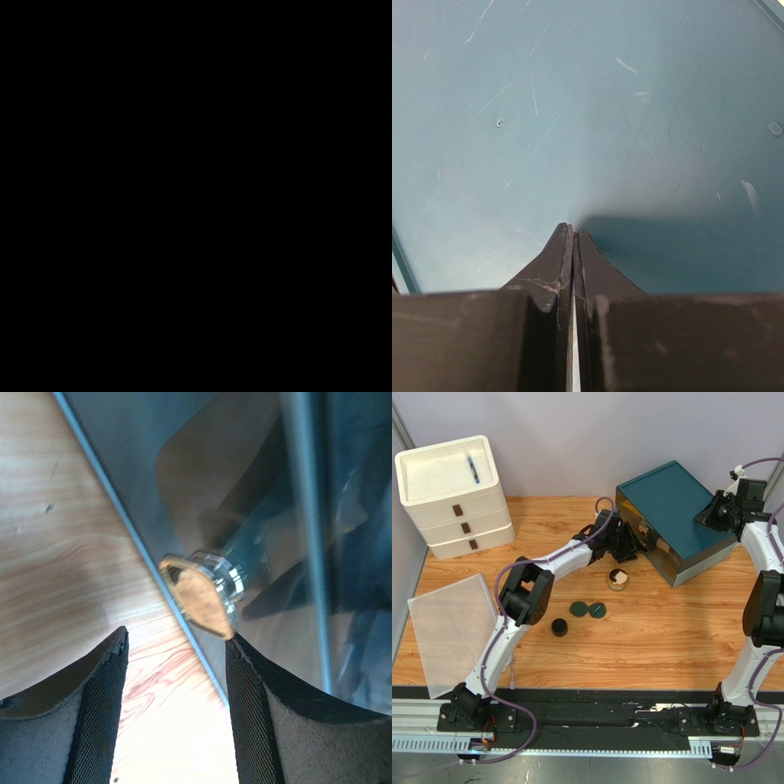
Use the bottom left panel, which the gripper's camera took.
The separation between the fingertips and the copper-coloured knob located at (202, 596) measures 0.04 m.
